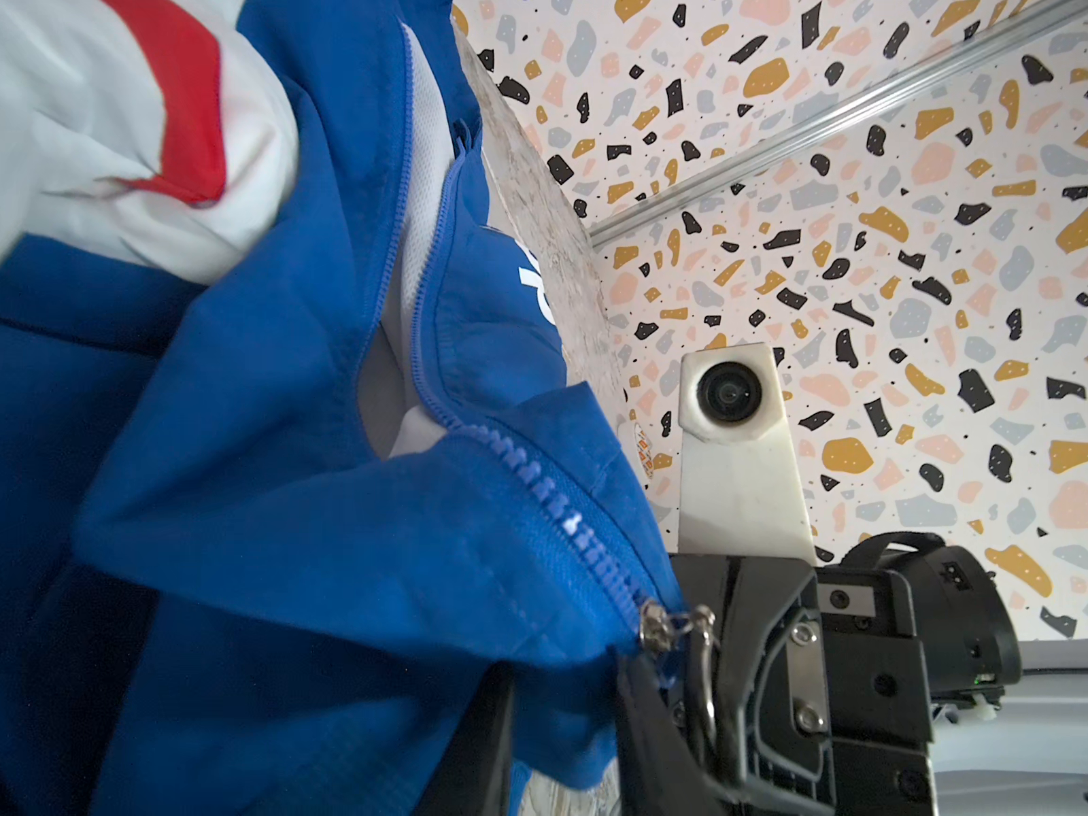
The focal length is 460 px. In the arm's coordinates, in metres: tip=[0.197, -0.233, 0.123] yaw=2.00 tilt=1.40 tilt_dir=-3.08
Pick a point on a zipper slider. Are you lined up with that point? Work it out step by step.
Zipper slider: at (655, 630)
Going straight down, the gripper lands at: (559, 695)
Error right in the image ~ -0.002 m
Error up in the image ~ 0.008 m
Image right, in the arm's axes = (cos(yaw), sin(yaw)) = (cos(2.00), sin(2.00)) = (-0.416, 0.909)
Image up, in the arm's axes = (-sin(yaw), cos(yaw)) = (-0.909, -0.416)
Move = error right * image right + error up * image up = -0.002 * (-0.416, 0.909) + 0.008 * (-0.909, -0.416) = (-0.006, -0.005) m
Goal = tip + move = (0.197, -0.233) + (-0.006, -0.005) = (0.191, -0.238) m
Length of the move = sqrt((-0.006)**2 + (-0.005)**2) = 0.008 m
Lined up (within 0.02 m)? 0.008 < 0.02, so yes
